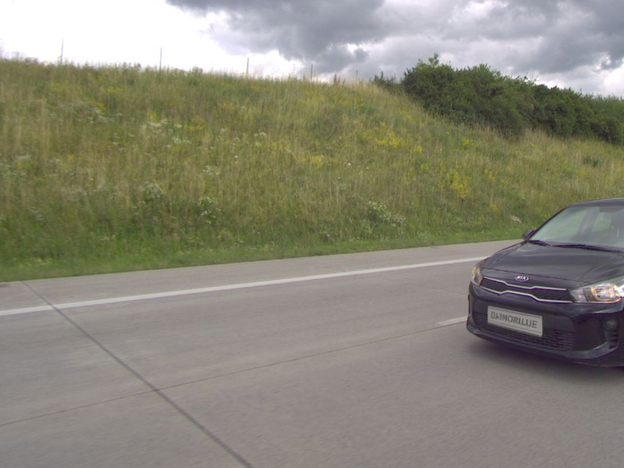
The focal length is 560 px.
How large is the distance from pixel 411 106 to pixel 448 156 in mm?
8903

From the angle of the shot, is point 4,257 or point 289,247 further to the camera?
point 289,247

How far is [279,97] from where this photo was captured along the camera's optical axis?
2940 cm

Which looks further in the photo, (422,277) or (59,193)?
(59,193)

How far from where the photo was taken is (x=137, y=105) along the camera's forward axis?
2331 centimetres

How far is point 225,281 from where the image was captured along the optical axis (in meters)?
9.52

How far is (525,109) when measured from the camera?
40.0 meters

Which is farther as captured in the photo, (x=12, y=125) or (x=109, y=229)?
(x=12, y=125)

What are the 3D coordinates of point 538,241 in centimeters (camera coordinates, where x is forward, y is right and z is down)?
(579, 244, 9)

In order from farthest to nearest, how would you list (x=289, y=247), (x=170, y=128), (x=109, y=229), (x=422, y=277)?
1. (x=170, y=128)
2. (x=109, y=229)
3. (x=289, y=247)
4. (x=422, y=277)

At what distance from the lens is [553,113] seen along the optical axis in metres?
43.1

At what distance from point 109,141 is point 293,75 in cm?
1655

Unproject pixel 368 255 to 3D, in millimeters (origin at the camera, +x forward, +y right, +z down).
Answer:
(13189, 1349, 479)

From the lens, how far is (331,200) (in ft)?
64.8

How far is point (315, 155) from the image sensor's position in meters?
24.1

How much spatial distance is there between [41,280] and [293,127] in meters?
17.4

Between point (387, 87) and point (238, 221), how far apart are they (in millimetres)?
25529

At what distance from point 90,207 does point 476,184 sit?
17.9 m

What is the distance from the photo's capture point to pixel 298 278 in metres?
9.76

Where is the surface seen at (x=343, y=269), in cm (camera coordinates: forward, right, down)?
(1079, 63, 66)

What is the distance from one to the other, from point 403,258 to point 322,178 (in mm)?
9460

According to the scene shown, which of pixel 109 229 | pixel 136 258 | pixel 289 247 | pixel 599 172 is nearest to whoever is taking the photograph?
pixel 136 258

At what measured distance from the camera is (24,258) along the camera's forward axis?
1311 cm
